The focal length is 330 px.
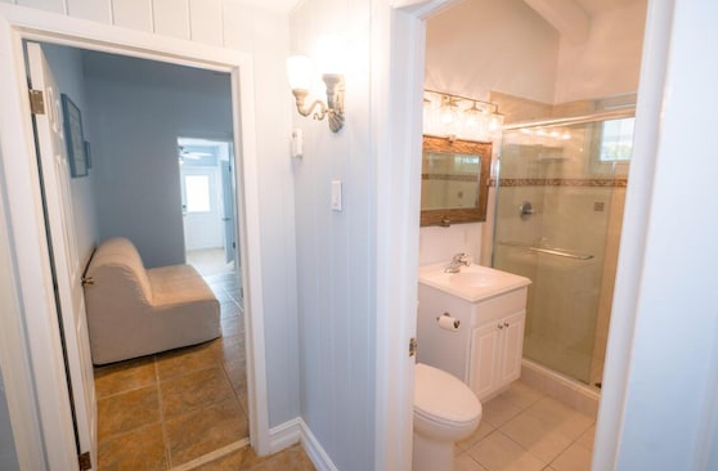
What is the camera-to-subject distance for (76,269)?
1732 mm

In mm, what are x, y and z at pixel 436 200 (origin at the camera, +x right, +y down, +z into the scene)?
(518, -242, 2223)

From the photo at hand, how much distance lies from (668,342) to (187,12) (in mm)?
1830

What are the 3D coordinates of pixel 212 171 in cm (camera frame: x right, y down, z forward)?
(-349, -152, 763)

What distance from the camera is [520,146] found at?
2.48 m

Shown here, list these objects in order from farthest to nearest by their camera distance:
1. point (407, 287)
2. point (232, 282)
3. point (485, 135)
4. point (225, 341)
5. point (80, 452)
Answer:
point (232, 282) → point (225, 341) → point (485, 135) → point (80, 452) → point (407, 287)

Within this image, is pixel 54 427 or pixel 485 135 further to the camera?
pixel 485 135

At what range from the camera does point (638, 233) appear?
0.60m

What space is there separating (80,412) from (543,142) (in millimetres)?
3137

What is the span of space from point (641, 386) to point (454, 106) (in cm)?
192

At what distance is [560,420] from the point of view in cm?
216

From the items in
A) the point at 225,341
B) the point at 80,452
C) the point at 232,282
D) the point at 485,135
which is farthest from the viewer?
the point at 232,282

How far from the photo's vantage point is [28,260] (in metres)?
1.13

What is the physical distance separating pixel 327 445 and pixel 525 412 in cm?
137

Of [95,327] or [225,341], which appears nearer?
[95,327]

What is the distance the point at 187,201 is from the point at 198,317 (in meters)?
5.38

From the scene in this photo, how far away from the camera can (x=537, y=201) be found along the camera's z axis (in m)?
2.58

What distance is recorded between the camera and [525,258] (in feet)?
8.64

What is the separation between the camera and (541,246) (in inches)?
102

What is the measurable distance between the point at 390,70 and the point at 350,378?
47.4 inches

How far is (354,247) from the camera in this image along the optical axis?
1.29m

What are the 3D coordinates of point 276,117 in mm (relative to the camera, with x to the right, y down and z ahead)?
(-410, -579, 1577)

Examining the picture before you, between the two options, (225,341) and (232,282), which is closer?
(225,341)
